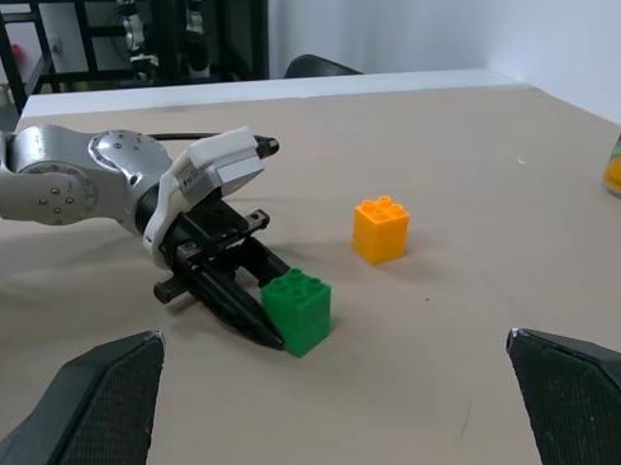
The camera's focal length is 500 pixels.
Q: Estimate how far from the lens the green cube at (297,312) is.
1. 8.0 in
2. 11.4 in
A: 2
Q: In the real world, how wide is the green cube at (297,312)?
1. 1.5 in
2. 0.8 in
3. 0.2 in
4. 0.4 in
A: 1
